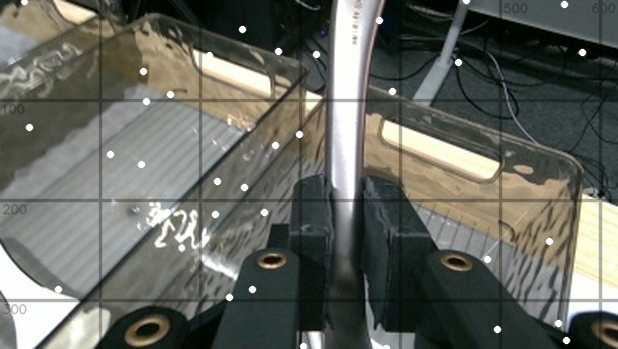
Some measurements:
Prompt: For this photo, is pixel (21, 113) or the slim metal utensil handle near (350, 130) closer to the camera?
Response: The slim metal utensil handle near (350, 130).

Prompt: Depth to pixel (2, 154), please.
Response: 10.0 inches.

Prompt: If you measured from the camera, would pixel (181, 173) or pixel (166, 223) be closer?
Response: Pixel (166, 223).

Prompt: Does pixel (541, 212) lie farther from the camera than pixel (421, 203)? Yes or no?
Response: No.

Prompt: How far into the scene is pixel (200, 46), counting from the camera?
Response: 11.4 inches.

